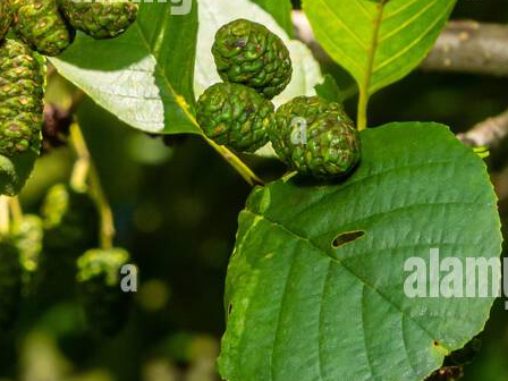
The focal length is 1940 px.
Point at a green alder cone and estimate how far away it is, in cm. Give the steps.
Location: (7, 96)
Edges: (2, 41), (14, 153)
Size in pixels = √((14 − 2)² + (153 − 41)²) = 113 px
True size ≈ 1.8 cm
Depth = focal length × true size ÷ size in pixels = 1940 × 1.8 ÷ 113 = 30.9 cm
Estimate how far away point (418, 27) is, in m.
0.341
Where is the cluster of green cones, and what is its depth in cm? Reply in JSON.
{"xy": [26, 5], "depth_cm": 31.6}
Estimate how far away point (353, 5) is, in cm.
33.8
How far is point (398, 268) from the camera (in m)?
0.312
